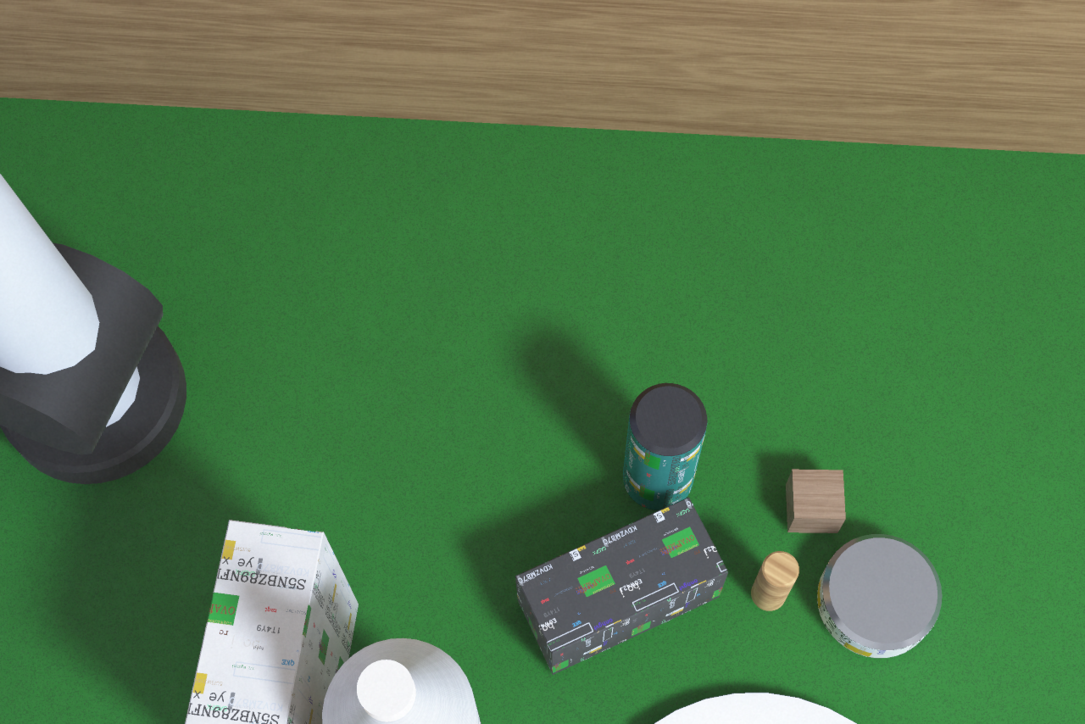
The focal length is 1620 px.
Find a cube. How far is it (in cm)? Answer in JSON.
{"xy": [815, 501], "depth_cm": 117.7}
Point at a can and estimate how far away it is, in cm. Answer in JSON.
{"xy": [879, 596], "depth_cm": 115.2}
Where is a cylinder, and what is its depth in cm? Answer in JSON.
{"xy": [775, 581], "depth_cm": 111.9}
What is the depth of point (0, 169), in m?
1.331
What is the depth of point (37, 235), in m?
1.019
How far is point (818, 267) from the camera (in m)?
1.289
